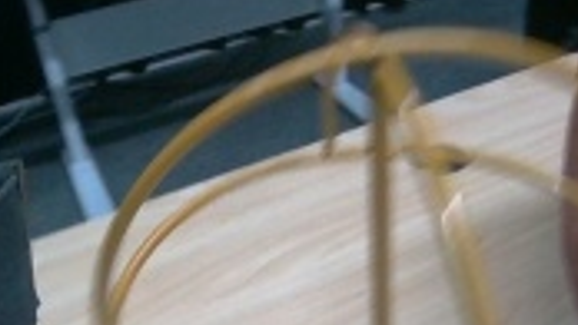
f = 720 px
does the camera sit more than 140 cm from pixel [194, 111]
Yes.
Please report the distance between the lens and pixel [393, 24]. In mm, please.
2474
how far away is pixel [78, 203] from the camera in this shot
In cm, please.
169.6
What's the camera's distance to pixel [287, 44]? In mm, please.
2333
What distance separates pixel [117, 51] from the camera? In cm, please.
180.8
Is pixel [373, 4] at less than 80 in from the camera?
No.
